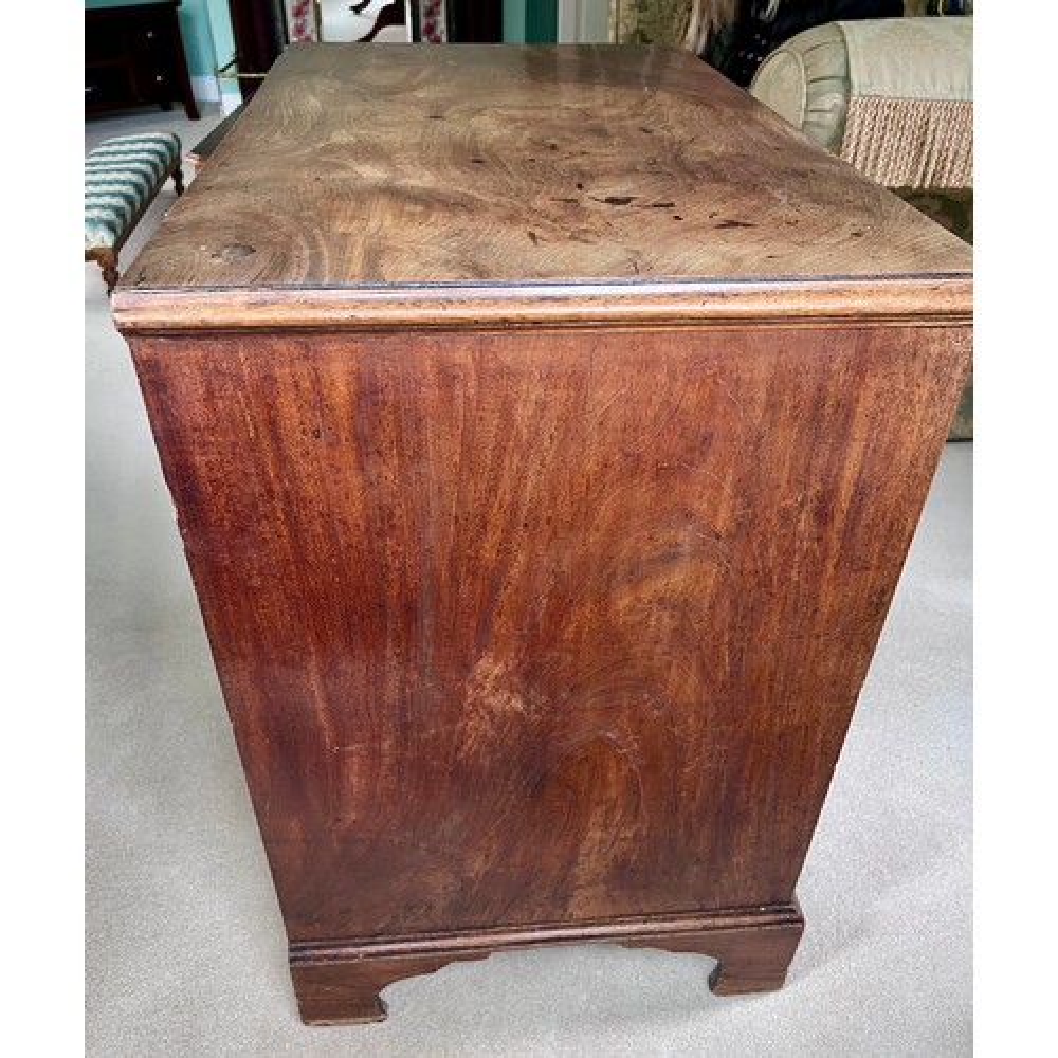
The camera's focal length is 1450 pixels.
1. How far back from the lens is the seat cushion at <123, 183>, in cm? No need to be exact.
About 343 centimeters from the camera.
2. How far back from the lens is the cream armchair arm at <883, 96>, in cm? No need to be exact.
About 206 centimeters from the camera.
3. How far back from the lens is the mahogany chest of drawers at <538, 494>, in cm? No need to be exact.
About 138 centimeters from the camera.
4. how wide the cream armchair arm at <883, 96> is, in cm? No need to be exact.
About 23 centimeters across.
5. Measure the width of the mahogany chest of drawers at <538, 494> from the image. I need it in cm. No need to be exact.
I'd estimate 88 centimeters.
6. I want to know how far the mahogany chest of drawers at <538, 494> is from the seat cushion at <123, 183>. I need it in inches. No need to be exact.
approx 94 inches
